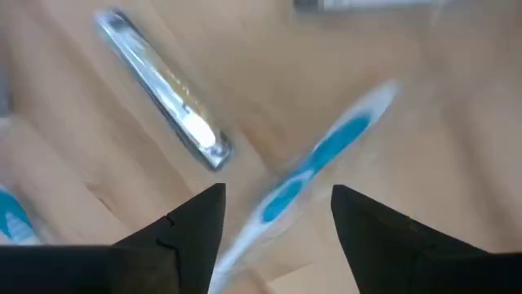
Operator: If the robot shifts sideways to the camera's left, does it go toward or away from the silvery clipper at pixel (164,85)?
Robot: toward
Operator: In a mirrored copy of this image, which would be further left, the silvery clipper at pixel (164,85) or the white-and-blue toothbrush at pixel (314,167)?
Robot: the white-and-blue toothbrush
